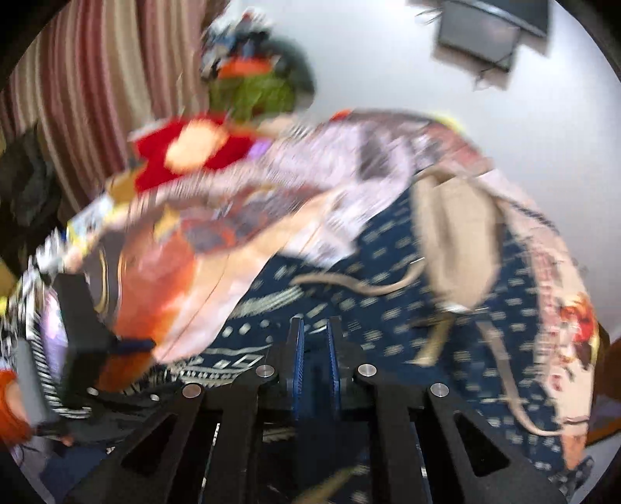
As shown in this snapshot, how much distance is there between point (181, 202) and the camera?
28.4 cm

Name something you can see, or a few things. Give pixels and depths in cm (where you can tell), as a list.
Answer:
- jacket (388, 310): 22.7 cm
- wall-mounted screen (484, 27)
- cluttered green basket (252, 85): 105.8 cm

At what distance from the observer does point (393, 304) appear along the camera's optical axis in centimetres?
22.8

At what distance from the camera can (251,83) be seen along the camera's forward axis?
3.431 ft

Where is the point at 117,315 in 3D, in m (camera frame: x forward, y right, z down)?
(0.204, -0.227, 0.062)

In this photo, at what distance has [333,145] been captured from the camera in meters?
0.458

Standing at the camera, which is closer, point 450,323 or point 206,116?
point 450,323

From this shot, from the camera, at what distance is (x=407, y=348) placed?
205 millimetres

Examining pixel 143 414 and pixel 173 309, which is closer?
pixel 143 414

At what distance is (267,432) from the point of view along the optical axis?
0.512 ft

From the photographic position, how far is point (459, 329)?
0.574ft

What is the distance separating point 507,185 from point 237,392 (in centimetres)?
64.8

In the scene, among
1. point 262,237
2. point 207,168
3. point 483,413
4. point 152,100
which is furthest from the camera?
point 152,100

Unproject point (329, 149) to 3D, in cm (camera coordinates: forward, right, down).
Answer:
(45.0, 3.5, -22.9)

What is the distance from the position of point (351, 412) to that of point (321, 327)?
0.606ft

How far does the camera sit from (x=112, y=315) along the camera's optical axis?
0.201 meters

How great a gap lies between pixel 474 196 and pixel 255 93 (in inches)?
52.88

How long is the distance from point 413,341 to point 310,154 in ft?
1.260
